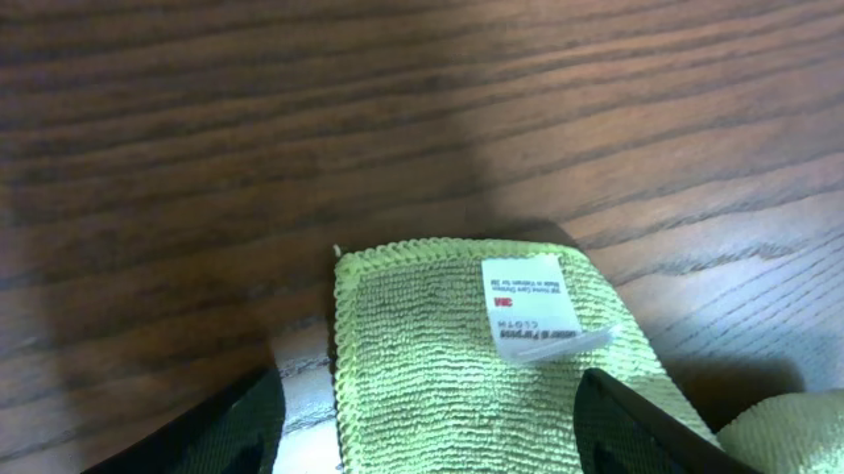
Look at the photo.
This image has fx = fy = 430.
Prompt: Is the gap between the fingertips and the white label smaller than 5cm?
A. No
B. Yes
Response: B.

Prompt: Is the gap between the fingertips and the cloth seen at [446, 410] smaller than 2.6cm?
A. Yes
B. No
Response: A.

